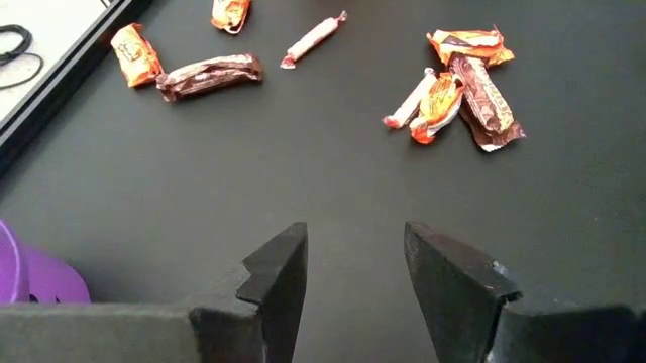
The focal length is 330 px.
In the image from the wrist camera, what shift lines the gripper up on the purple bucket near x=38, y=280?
Left: 175 mm, down: 61 mm.
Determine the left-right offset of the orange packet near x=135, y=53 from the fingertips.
Left: 200 mm.
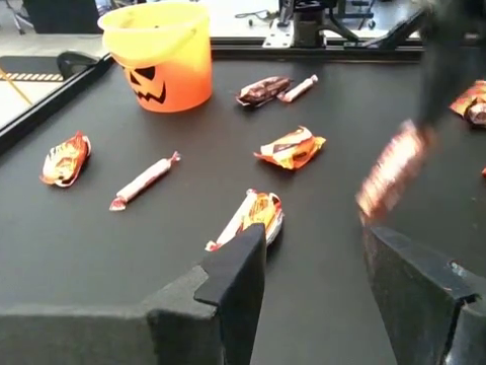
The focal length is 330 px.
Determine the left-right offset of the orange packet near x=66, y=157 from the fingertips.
Left: 251 mm.
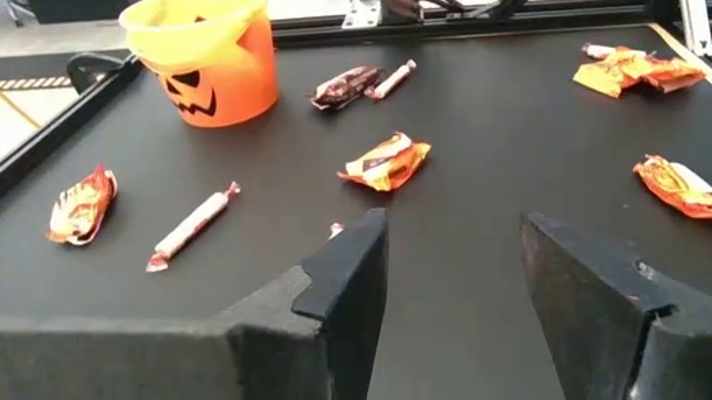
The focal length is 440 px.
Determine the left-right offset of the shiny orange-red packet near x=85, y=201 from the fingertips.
Left: 279 mm.
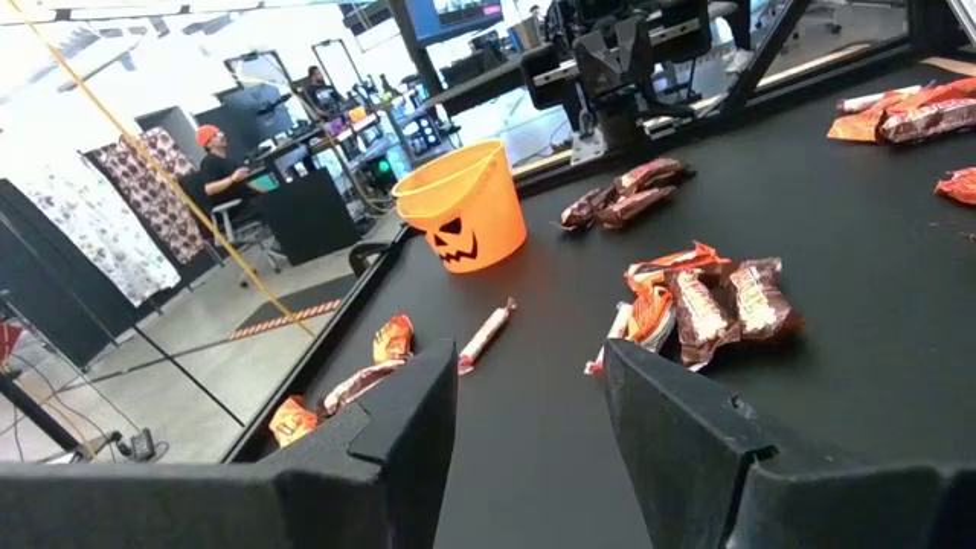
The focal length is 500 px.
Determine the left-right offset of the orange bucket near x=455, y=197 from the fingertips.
Left: 51 mm.
